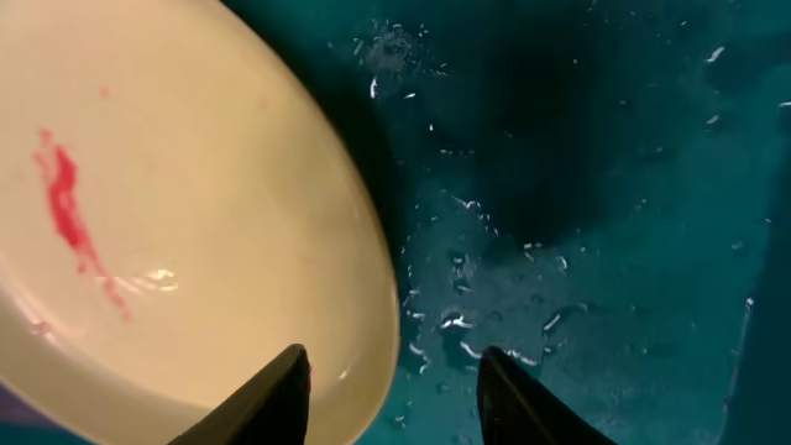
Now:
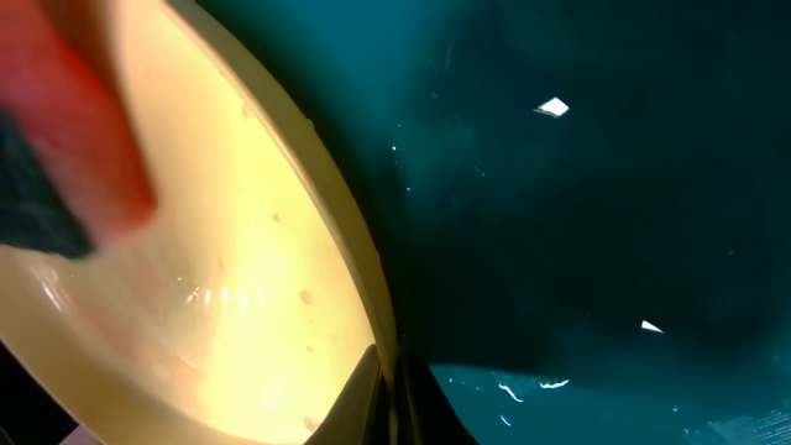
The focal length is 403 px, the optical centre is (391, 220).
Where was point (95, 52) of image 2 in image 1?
out of view
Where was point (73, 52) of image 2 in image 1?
out of view
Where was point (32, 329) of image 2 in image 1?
out of view
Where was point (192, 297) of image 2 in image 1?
out of view
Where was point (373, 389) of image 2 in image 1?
on the gripper
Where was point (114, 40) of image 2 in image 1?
out of view
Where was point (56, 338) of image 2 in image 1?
out of view
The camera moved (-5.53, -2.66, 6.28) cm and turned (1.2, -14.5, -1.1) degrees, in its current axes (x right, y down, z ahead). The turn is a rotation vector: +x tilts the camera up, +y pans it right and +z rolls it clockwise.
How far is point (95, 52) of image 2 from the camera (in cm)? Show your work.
In image 1: out of view, so can't triangulate
Depth by eye ≈ 10.5 cm
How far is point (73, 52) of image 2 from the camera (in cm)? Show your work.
In image 1: out of view, so can't triangulate
Depth by eye ≈ 10.5 cm
